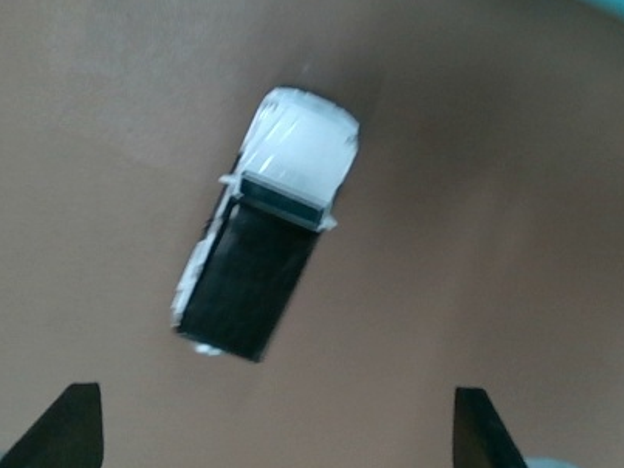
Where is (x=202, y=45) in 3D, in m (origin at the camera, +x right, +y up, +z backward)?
(-0.053, 0.091, -0.285)

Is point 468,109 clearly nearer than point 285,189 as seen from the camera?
No

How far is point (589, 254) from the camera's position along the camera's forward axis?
33.2 centimetres

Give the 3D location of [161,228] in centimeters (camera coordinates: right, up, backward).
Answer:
(-7.8, 0.3, -31.3)

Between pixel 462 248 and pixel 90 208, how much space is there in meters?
0.197

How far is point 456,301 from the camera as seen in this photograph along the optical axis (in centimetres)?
33.6

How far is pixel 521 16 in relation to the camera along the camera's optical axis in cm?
28.9

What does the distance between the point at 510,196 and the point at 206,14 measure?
0.597 feet

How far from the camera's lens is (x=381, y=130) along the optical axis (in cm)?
30.4

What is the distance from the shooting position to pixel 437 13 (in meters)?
0.286

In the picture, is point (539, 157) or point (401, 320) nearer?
point (539, 157)

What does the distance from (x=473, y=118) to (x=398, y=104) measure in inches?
1.56

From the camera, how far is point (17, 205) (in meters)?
0.305

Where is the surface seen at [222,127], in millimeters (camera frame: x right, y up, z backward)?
(-45, 53, -299)

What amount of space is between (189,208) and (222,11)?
100 mm

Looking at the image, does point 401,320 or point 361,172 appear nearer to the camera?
point 361,172

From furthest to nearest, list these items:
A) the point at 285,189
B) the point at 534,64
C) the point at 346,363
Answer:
the point at 346,363 → the point at 534,64 → the point at 285,189

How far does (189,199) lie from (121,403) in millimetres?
125

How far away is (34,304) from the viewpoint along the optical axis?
0.322 meters

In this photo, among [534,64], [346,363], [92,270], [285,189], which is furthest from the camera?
[346,363]

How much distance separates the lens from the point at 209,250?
0.270 m

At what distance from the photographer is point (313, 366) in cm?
34.3

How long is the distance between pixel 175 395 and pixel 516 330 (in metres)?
0.196
